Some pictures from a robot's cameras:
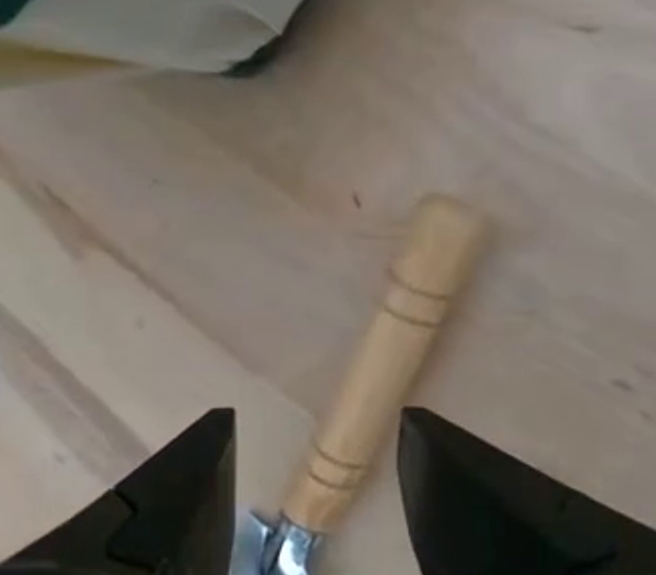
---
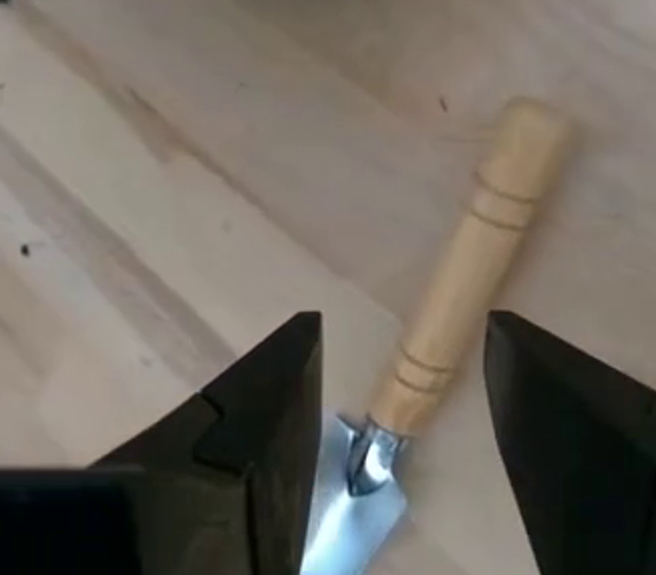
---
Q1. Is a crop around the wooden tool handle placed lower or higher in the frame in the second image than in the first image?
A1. higher

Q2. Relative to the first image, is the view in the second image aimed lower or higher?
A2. lower

